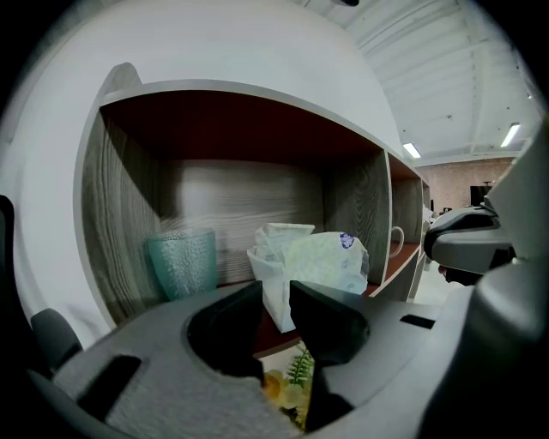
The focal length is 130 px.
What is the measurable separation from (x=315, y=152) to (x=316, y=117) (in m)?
0.081

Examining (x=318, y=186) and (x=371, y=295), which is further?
(x=318, y=186)

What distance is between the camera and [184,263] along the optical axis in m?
0.110

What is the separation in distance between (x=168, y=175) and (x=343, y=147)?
250 millimetres

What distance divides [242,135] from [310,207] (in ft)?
0.595

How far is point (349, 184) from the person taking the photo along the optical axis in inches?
7.98

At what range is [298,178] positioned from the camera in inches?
9.43

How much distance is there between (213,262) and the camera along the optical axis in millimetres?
142

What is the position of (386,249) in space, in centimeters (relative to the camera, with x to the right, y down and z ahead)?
(16.0, 4.3, 15.0)

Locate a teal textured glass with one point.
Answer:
(182, 261)

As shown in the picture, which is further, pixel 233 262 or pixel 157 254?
pixel 233 262

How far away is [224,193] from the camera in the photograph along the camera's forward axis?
7.53 inches

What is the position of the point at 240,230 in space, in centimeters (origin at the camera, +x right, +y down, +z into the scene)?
(-5.5, 1.8, 20.4)

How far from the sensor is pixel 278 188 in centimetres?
22.5

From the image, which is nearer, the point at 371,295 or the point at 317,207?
the point at 371,295

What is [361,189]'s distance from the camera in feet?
0.597

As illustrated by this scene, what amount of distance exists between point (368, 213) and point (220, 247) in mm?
238

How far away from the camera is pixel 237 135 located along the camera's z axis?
12.1cm

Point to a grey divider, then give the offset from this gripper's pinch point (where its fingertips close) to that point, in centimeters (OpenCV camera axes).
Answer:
(352, 215), offset (12.5, -5.9, 9.4)
